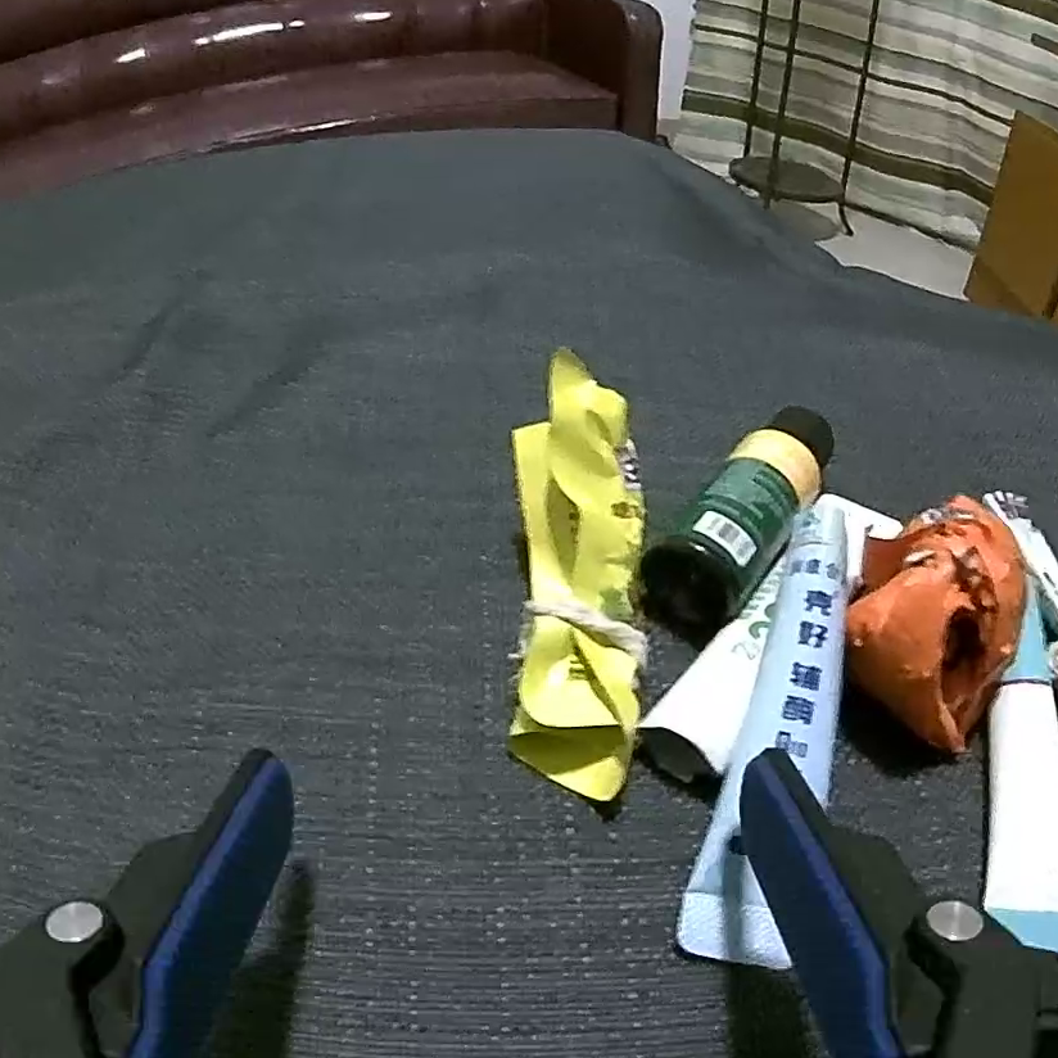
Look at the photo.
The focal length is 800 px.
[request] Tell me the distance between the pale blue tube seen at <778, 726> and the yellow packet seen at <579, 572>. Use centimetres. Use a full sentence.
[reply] From the pale blue tube seen at <778, 726> to the yellow packet seen at <579, 572> it is 4.8 centimetres.
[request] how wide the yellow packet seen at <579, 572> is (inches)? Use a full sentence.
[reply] Side to side, the width of the yellow packet seen at <579, 572> is about 0.8 inches.
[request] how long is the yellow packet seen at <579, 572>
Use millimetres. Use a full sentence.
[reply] The longest side of the yellow packet seen at <579, 572> is approximately 88 millimetres.
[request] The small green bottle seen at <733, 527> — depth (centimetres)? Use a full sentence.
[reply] The small green bottle seen at <733, 527> appears at a camera distance of 15.9 centimetres.
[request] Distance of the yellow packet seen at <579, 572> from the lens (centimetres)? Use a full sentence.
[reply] Seen from the camera, the yellow packet seen at <579, 572> lies at a depth of 15.3 centimetres.
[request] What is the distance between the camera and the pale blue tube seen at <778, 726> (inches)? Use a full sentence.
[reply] The pale blue tube seen at <778, 726> sits 5.2 inches from the camera.
